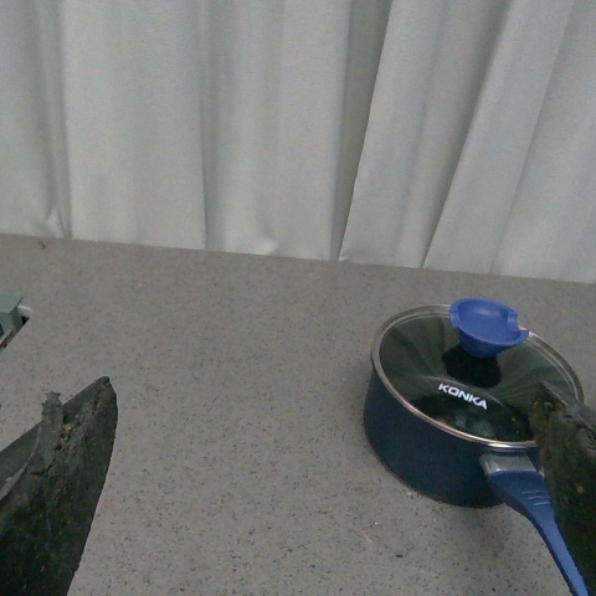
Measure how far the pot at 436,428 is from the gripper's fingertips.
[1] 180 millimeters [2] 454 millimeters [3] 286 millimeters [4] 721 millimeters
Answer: [3] 286 millimeters
